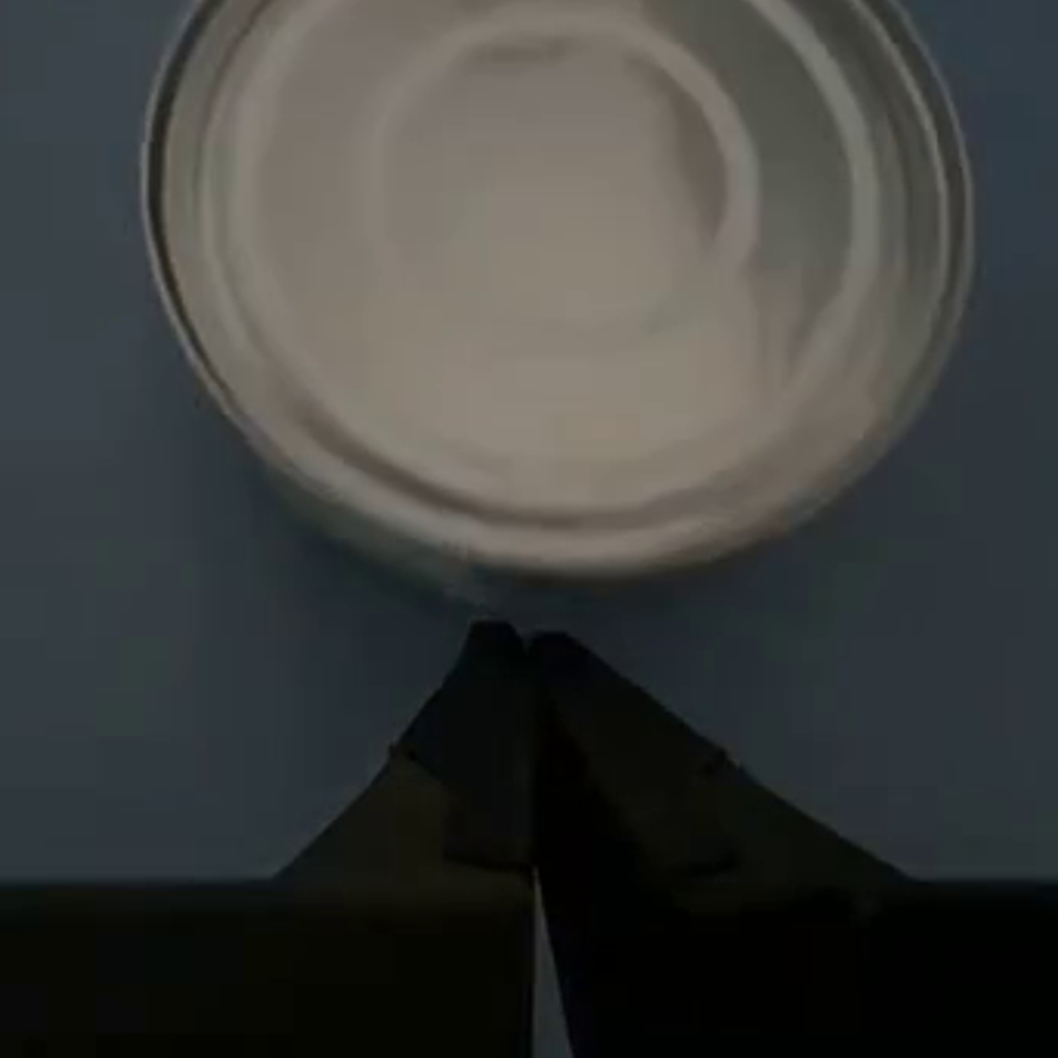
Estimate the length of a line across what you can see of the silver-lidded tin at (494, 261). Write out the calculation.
Real span ~ 8.1 cm
Edge pixels: (156, 261), (969, 261)
Apparent span = 969 - 156 = 813 px
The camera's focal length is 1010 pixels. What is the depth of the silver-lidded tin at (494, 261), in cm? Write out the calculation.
Depth = focal length * real span / apparent span = 1010 * 8.1 / 813 = 10.1 cm
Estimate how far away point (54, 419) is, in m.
0.131
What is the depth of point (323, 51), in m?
0.101
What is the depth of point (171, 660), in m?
0.124
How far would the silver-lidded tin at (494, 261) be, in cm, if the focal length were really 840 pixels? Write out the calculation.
Depth = focal length * real span / apparent span = 840 * 8.1 / 813 = 8.4 cm
